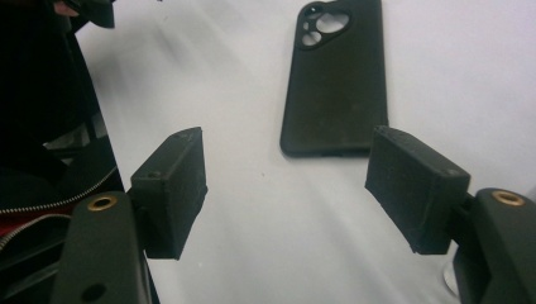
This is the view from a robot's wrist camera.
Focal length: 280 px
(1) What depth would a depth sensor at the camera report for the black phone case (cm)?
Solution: 21.2cm.
